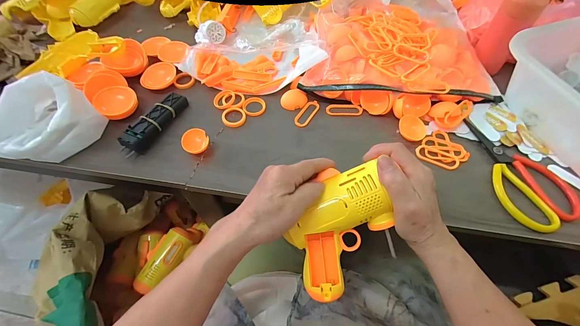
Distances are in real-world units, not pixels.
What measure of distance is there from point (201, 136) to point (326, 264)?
0.233m

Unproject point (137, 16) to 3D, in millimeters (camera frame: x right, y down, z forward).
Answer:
(-325, -313, 571)

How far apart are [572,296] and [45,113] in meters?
0.933

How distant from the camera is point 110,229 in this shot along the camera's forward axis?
54.1 cm

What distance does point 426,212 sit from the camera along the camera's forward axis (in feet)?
0.832

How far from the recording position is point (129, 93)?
15.88 inches

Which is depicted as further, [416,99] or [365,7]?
[365,7]

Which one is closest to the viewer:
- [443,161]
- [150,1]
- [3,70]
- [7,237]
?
[443,161]

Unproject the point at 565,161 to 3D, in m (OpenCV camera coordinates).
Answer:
(0.359, -0.002, 0.350)

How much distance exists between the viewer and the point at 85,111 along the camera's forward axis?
1.165 ft

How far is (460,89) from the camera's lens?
381mm

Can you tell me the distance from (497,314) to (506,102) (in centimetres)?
32.2

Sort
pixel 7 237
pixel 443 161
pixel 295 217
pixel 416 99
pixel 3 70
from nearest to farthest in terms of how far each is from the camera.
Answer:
pixel 295 217, pixel 443 161, pixel 416 99, pixel 3 70, pixel 7 237

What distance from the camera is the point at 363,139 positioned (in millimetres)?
385

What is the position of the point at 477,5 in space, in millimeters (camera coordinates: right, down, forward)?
(326, -274, 466)

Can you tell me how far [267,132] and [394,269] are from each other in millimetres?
288

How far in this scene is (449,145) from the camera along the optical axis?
369mm

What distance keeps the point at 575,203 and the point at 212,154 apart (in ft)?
1.489

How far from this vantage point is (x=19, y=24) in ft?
1.780

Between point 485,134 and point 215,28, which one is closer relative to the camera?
point 485,134

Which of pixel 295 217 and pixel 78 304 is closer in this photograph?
pixel 295 217

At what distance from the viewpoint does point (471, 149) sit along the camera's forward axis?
368 mm

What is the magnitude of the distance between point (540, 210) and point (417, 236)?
18.1 centimetres
